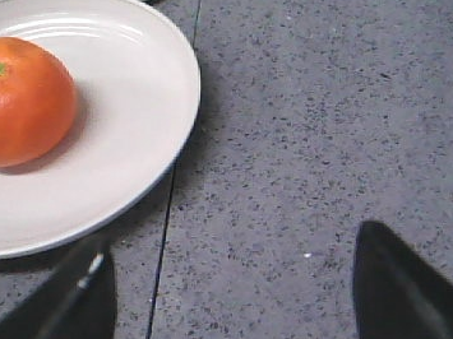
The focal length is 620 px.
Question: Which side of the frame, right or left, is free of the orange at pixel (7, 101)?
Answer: right

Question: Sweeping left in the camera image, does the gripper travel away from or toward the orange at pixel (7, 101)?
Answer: toward

